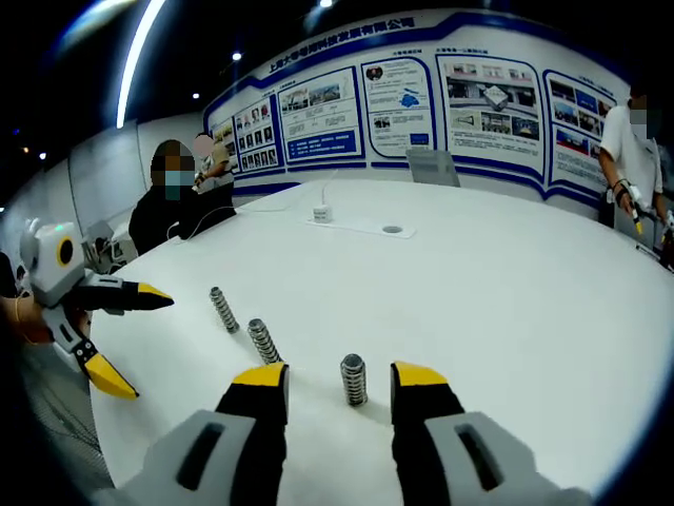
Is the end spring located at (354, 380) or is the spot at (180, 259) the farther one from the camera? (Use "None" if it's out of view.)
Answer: spot at (180, 259)
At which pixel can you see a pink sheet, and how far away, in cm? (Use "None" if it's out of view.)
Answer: None
